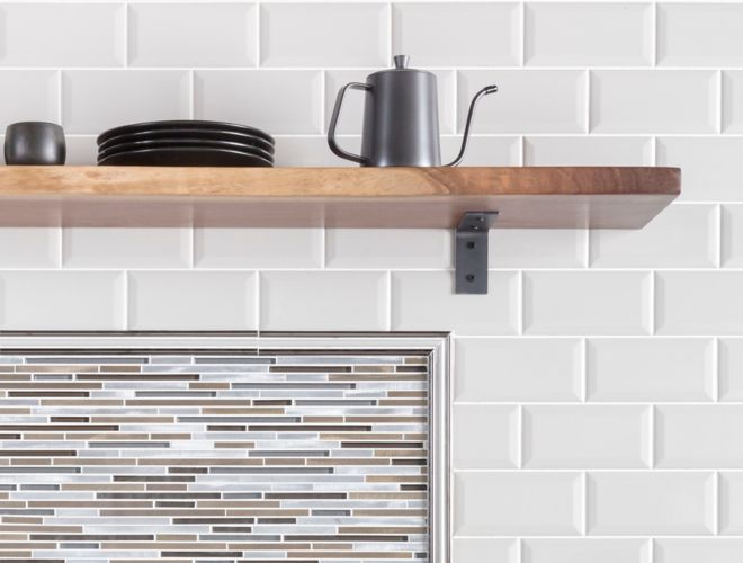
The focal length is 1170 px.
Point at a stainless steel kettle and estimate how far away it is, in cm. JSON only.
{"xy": [400, 118], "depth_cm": 150.9}
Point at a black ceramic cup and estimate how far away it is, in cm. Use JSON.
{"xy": [35, 143], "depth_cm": 153.0}
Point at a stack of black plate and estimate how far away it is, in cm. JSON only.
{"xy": [186, 145], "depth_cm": 151.6}
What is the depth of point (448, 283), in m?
1.72
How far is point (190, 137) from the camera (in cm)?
151.8
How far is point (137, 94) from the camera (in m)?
1.71
